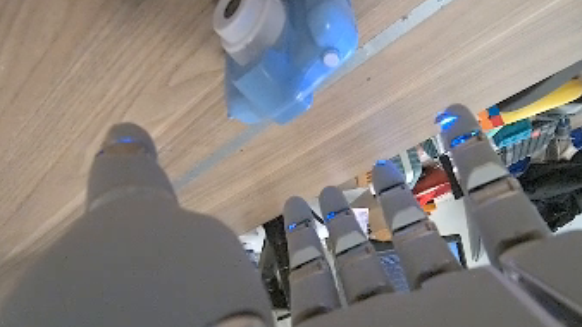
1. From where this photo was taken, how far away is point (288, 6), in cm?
20.2
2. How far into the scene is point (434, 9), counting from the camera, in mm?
270
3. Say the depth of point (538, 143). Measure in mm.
965
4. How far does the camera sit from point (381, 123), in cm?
41.9
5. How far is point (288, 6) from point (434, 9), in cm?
12.3
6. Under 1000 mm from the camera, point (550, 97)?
yes
